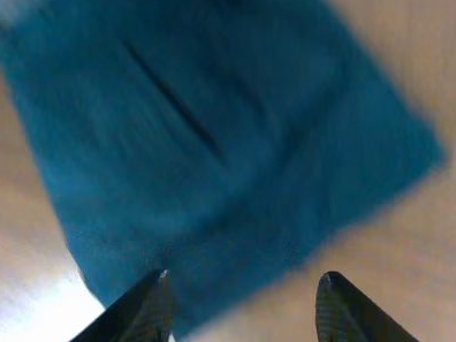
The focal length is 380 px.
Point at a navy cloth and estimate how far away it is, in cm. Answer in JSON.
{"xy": [227, 136], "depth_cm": 27.2}
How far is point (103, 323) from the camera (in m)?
0.065
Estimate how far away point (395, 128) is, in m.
0.239
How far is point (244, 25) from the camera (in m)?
0.288
